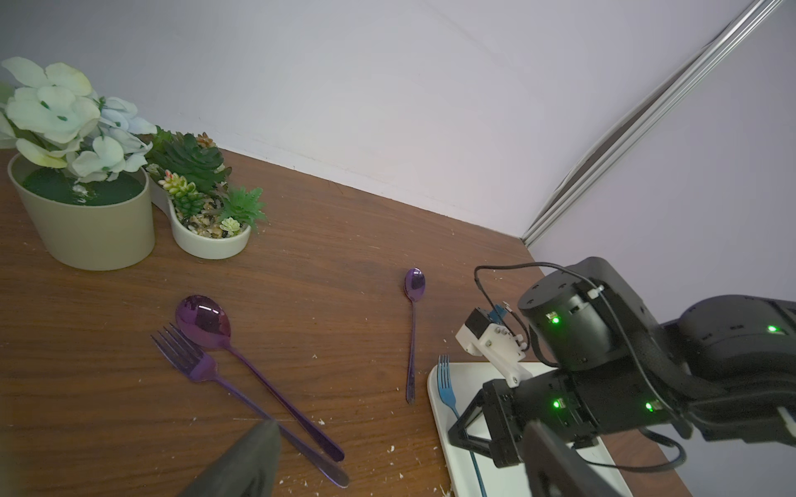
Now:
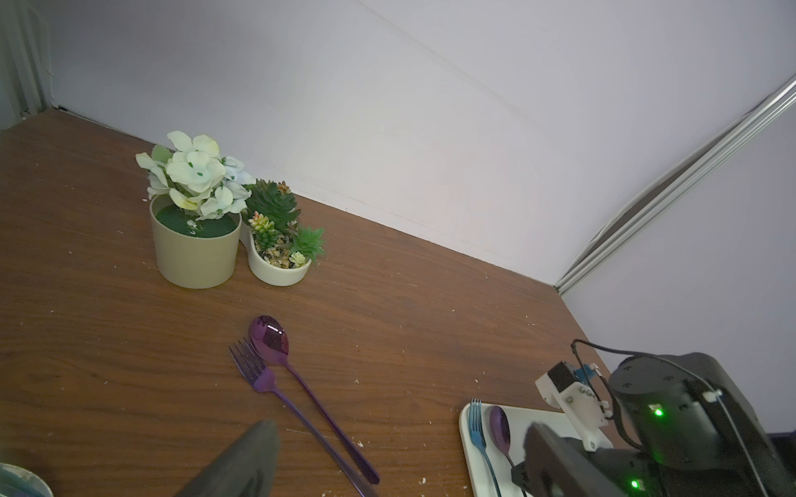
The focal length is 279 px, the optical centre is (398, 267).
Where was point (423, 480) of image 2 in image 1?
[391, 448]
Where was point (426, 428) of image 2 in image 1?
[393, 394]
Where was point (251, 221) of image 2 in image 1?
[163, 183]
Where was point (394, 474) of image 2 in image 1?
[360, 447]
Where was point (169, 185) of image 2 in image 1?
[17, 135]
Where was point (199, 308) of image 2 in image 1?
[110, 293]
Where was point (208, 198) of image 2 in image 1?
[80, 151]
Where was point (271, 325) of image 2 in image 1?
[204, 305]
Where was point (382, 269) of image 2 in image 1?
[340, 232]
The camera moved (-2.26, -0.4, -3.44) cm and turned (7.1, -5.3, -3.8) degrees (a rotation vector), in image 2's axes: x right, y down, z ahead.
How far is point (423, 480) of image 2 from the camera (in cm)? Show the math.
Match in image 1: (391, 448)
Lens distortion: small, but non-square pixels can throw off triangulation
Depth by eye: about 32.3 cm
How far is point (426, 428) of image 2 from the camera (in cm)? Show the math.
Match in image 1: (393, 394)
Lens distortion: small, but non-square pixels can throw off triangulation
Depth by eye: about 36.9 cm
